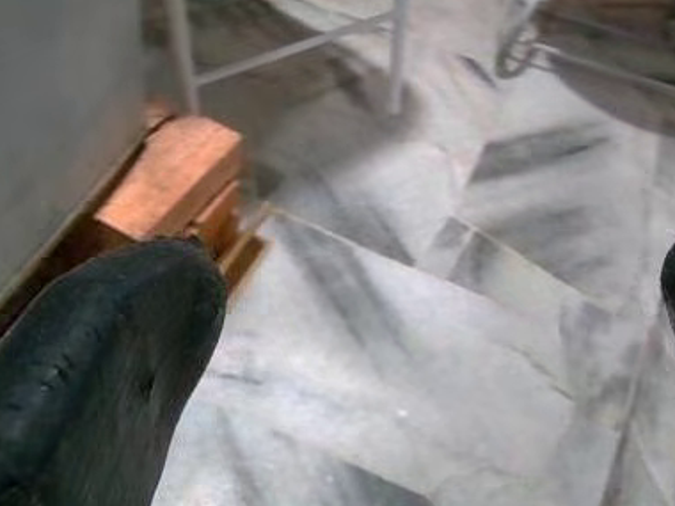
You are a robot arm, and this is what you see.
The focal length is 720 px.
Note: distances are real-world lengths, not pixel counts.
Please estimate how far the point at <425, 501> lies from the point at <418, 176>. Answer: 52.6 centimeters
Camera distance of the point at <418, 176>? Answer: 116.2 centimeters
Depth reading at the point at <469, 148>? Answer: 122.8 centimeters
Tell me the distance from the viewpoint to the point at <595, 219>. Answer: 117.2 centimeters
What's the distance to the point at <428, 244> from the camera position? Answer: 107.4 centimeters
